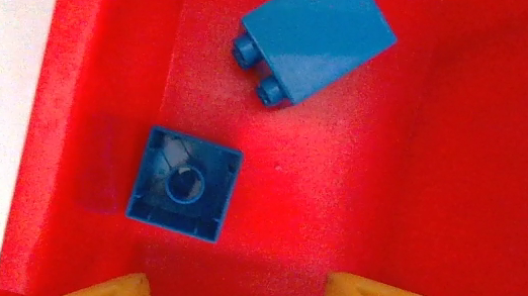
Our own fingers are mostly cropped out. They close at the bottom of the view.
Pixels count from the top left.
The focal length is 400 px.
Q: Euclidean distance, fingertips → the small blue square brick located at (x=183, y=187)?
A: Approx. 5.1 cm
